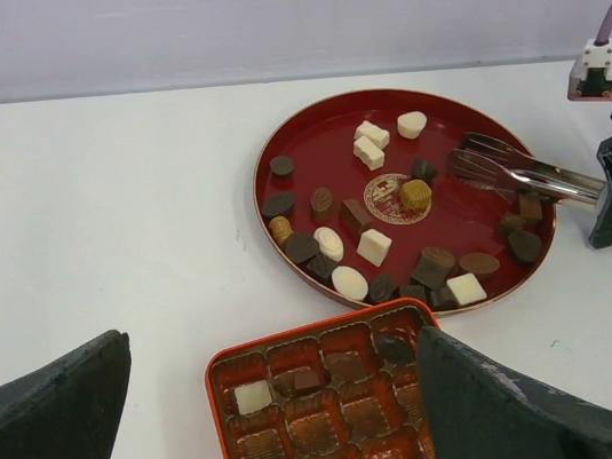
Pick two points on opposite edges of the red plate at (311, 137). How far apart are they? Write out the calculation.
Actual size ≈ 30.4 cm
Edge pixels: (271, 137), (548, 244)
Apparent size = √((548 − 271)² + (244 − 137)²) = 297 px
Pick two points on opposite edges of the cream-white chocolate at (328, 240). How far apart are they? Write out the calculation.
Actual size ≈ 3.8 cm
Edge pixels: (322, 227), (338, 261)
Apparent size = √((338 − 322)² + (261 − 227)²) = 38 px
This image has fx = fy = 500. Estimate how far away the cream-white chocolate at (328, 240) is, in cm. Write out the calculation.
Depth = focal length × actual size / apparent size = 500 × 3.8 / 38 = 50.0 cm
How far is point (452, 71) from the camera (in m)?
0.64
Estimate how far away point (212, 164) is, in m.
0.56
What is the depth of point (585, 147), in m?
0.57
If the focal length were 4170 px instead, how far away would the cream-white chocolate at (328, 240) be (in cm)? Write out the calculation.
Depth = focal length × actual size / apparent size = 4170 × 3.8 / 38 = 417.0 cm
